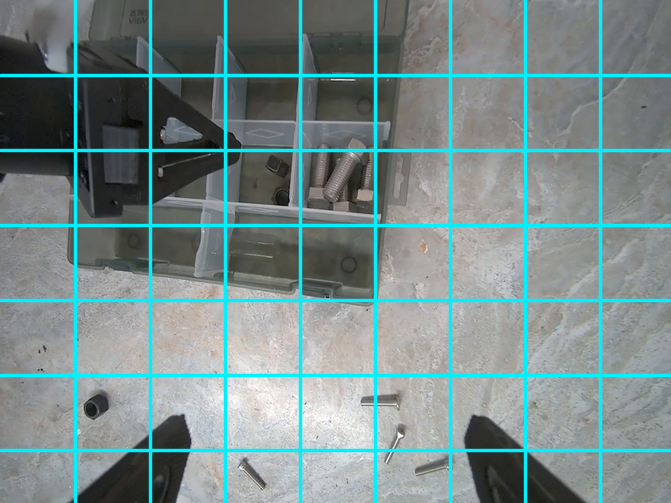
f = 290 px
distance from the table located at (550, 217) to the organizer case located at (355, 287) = 17.9 centimeters
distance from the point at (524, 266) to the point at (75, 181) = 33.4 centimeters
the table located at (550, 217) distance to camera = 25.6 centimeters
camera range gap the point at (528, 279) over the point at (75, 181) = 10.0 centimeters
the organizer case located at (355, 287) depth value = 27.6 centimeters
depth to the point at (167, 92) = 16.6 centimeters
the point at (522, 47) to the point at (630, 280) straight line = 20.6 centimeters
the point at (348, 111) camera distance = 28.1 centimeters
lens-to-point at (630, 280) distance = 24.7 centimeters
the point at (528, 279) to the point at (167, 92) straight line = 30.4 centimeters
